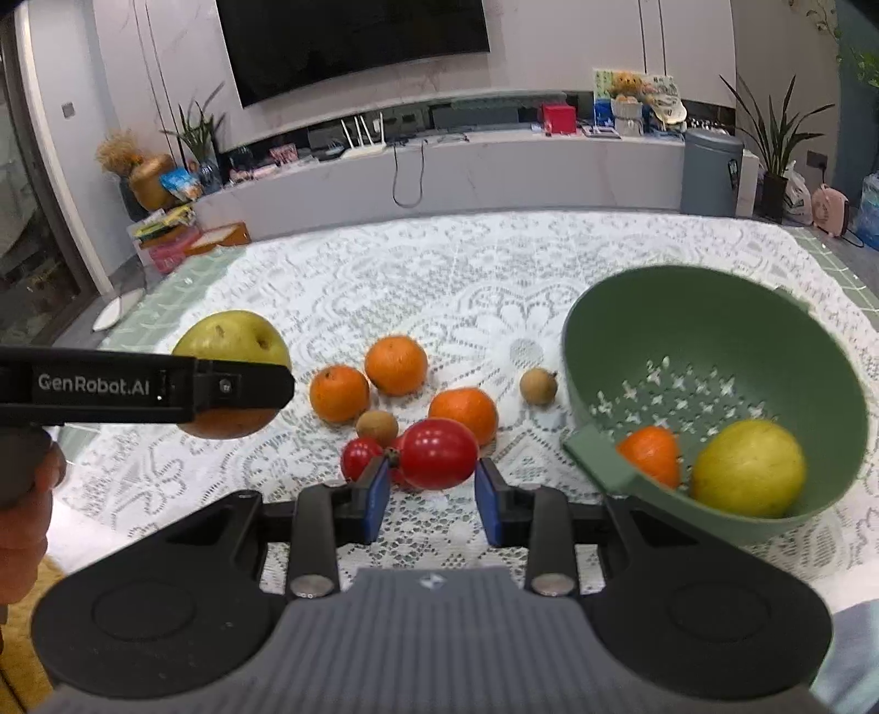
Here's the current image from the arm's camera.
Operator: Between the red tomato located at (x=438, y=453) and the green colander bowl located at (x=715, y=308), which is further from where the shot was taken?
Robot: green colander bowl
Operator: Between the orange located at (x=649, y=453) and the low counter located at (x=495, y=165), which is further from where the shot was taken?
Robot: low counter
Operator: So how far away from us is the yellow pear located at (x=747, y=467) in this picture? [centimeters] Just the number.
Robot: 15.5
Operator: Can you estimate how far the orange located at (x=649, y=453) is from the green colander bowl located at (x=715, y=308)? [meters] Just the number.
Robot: 0.140
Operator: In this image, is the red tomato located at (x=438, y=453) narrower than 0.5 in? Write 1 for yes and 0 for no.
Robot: 0
